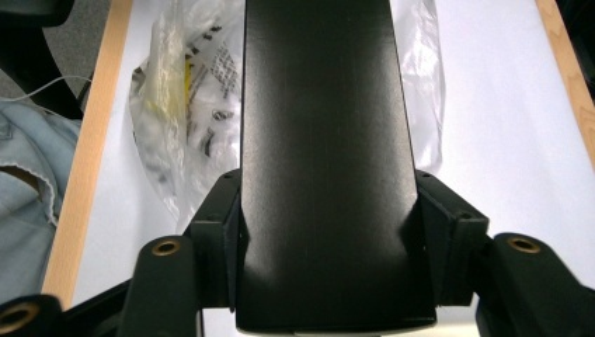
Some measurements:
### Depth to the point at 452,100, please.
The camera is 34.5 centimetres from the point at 452,100.

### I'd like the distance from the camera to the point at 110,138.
The point at 110,138 sits about 28.5 centimetres away.

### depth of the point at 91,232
Close to 25.4 centimetres.

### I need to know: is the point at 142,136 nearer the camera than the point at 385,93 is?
No

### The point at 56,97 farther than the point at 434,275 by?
37.2 centimetres.

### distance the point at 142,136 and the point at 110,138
Looks like 6.9 centimetres.

